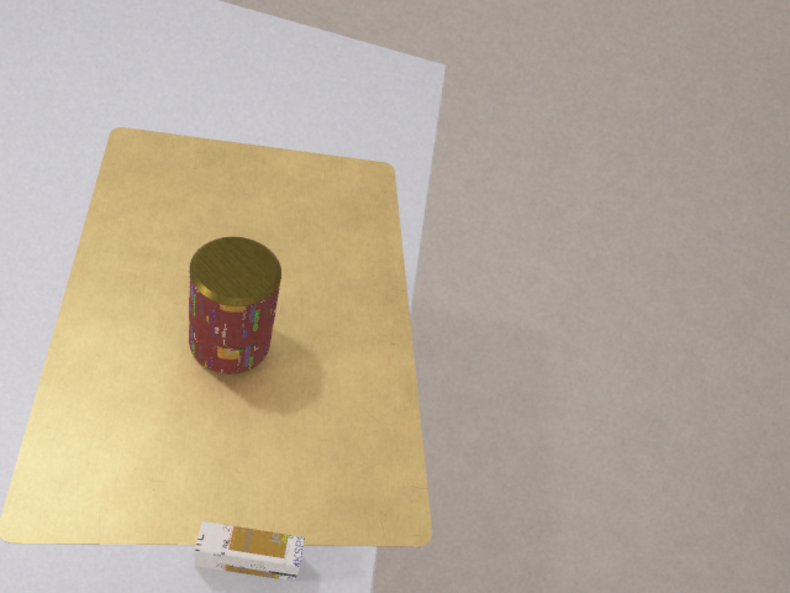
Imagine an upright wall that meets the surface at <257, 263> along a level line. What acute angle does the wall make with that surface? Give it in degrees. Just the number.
90

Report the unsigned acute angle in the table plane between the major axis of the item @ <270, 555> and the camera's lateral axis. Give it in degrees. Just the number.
5

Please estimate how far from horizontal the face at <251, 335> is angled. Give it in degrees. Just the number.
90

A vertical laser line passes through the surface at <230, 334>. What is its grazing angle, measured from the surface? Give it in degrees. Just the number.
0

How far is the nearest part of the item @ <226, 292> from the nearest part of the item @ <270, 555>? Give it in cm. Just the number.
14.6

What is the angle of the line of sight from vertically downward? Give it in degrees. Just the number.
41

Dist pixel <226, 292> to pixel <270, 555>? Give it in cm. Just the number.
20.1

